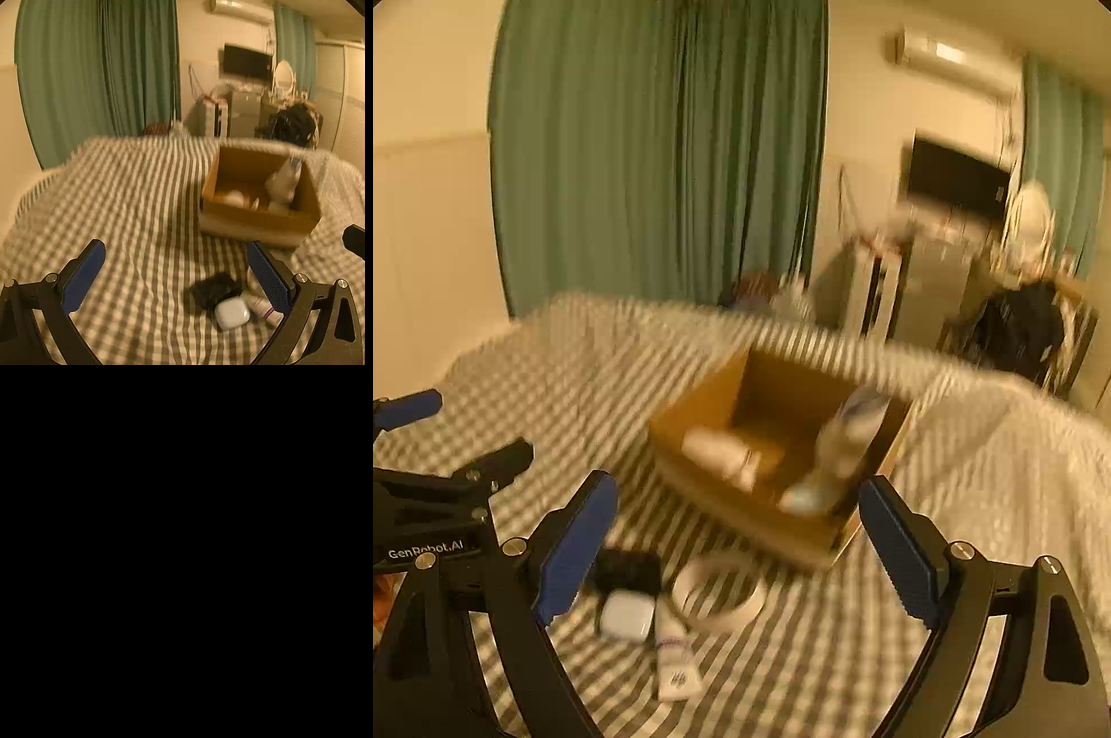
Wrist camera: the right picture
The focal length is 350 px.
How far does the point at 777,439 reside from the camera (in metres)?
0.448

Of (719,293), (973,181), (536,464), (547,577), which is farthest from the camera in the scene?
(719,293)

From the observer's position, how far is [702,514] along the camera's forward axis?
0.367m

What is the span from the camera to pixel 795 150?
191.8 centimetres

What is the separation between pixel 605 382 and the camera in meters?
0.478

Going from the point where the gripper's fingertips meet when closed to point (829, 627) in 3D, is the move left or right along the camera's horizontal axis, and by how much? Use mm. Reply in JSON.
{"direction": "right", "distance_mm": 69}

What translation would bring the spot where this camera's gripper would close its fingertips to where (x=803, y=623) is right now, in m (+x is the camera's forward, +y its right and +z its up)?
(0.101, 0.052, -0.167)

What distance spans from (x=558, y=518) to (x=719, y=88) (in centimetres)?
250.7

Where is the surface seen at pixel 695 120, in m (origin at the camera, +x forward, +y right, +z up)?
(1.848, -0.300, 1.629)

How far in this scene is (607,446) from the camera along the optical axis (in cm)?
42.1

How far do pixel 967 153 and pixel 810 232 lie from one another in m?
1.229

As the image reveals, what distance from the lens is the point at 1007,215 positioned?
1.649m

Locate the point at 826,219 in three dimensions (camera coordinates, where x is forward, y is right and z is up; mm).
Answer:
(2054, 542, 960)

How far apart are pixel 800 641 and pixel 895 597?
9.2 cm

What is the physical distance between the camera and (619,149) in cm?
127.2

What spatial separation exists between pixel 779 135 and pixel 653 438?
2.263 meters

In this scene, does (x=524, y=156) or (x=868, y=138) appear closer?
(x=524, y=156)

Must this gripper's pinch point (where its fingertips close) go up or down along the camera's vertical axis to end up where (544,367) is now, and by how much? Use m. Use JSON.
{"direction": "up", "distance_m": 0.046}

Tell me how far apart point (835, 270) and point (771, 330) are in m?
1.729

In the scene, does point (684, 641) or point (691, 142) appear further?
point (691, 142)

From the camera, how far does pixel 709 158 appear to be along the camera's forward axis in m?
2.000

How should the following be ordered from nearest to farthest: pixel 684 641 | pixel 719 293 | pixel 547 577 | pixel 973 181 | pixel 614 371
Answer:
pixel 547 577, pixel 684 641, pixel 614 371, pixel 973 181, pixel 719 293

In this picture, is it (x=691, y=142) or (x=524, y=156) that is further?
(x=691, y=142)

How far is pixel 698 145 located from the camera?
1.941 metres

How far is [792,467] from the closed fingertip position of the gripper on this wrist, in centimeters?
29.8

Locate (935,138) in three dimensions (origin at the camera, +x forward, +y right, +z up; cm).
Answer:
(156.5, 118.5, 143.1)

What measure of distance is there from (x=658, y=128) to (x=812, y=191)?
103.4 centimetres
